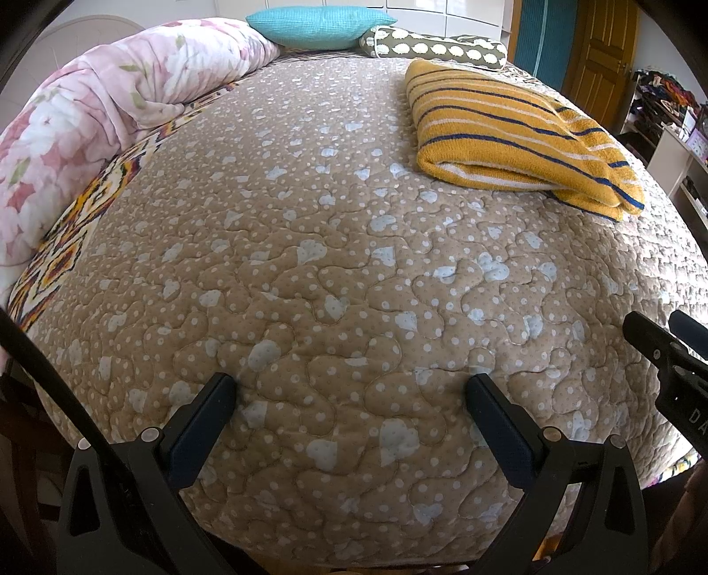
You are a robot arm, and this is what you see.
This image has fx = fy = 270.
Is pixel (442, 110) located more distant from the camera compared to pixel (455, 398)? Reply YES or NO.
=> YES
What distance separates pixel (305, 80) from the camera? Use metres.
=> roughly 0.371 meters
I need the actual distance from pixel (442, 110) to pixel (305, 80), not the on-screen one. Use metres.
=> roughly 0.363 meters
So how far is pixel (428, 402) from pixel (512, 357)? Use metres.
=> roughly 0.045 meters
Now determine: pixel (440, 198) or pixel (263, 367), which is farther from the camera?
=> pixel (440, 198)
